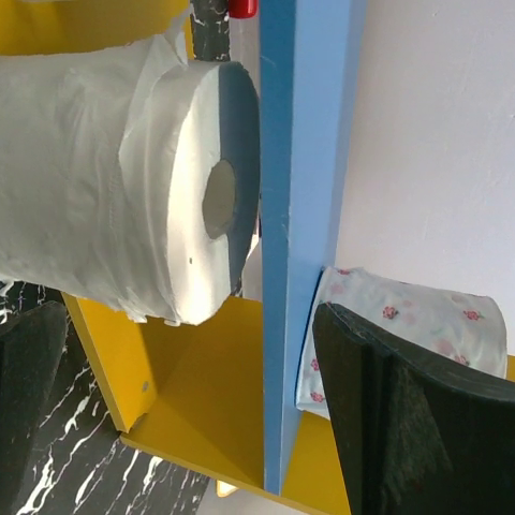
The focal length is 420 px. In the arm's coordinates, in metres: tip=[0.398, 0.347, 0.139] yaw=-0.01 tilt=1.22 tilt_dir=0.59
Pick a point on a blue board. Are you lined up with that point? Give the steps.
Blue board: pixel (310, 37)
Going straight down, the gripper lands at: (137, 298)
Error right in the image ≈ 0.038 m
Error up in the image ≈ 0.091 m
Image right, in the arm's axes = (cos(yaw), sin(yaw)) = (cos(-0.01), sin(-0.01)) = (1.000, -0.010)
Image up, in the arm's axes = (-sin(yaw), cos(yaw)) = (0.010, 1.000)
Move = error right × image right + error up × image up = 0.038 × (1.000, -0.010) + 0.091 × (0.010, 1.000) = (0.039, 0.091) m
Target = tip + move = (0.398, 0.347) + (0.039, 0.091) = (0.437, 0.438) m
Distance to move = √(0.039² + 0.091²) = 0.099 m
Lined up (within 0.02 m)? 0.099 ≥ 0.02, so no
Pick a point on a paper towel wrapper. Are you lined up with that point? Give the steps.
Paper towel wrapper: pixel (100, 171)
Going straight down, the gripper lands at: (137, 298)
Error right in the image ≈ -0.007 m
Error up in the image ≈ 0.048 m
Image right, in the arm's axes = (cos(yaw), sin(yaw)) = (cos(-0.01), sin(-0.01)) = (1.000, -0.010)
Image up, in the arm's axes = (-sin(yaw), cos(yaw)) = (0.010, 1.000)
Move = error right × image right + error up × image up = -0.007 × (1.000, -0.010) + 0.048 × (0.010, 1.000) = (-0.007, 0.048) m
Target = tip + move = (0.398, 0.347) + (-0.007, 0.048) = (0.391, 0.395) m
Distance to move = √((-0.007)² + 0.048²) = 0.049 m
Lined up (within 0.02 m)? 0.049 ≥ 0.02, so no
